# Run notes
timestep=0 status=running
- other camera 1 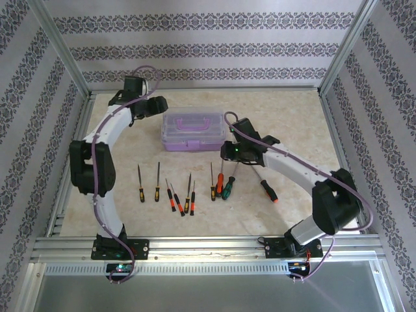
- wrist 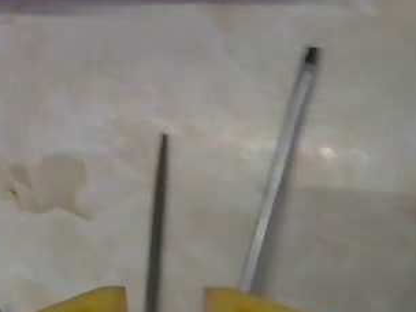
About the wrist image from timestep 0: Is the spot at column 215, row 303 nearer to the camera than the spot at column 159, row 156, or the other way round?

The spot at column 215, row 303

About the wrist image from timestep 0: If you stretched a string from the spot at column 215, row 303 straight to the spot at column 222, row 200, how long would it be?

12.1 centimeters

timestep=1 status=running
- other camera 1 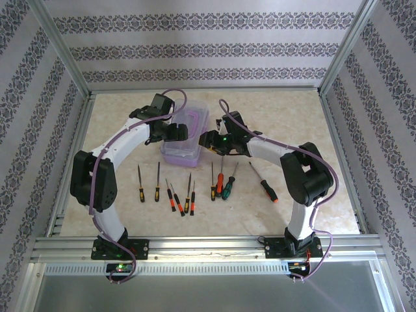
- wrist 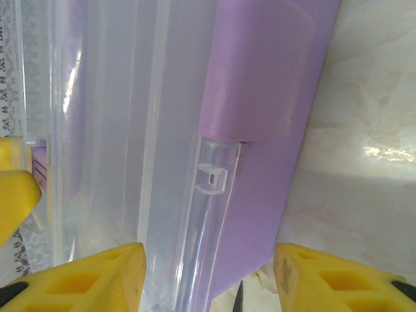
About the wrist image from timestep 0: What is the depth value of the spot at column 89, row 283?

22.6 centimeters

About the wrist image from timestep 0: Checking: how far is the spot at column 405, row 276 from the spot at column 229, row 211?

6.3 centimeters

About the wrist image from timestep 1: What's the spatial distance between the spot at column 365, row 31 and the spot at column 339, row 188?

7.9 centimeters

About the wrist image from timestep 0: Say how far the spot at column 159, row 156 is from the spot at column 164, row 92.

2.5 centimeters

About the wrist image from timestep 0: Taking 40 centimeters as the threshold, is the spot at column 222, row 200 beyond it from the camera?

No

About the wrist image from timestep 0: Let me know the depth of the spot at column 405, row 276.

18.8 centimeters

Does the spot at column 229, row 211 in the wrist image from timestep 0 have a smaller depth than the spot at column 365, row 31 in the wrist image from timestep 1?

No

